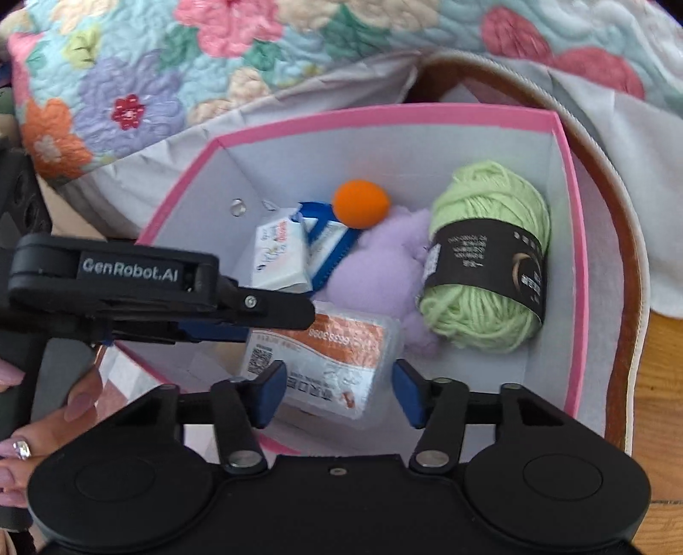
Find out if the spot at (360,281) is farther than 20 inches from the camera No.
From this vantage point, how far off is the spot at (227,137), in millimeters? Approximately 254 millimeters.
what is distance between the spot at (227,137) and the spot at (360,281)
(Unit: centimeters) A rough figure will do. Approximately 18 centimeters.
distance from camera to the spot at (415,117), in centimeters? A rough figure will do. Approximately 18 centimeters.
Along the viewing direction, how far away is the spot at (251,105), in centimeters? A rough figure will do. Approximately 28 centimeters.
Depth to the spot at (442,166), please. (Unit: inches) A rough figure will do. Approximately 8 inches.
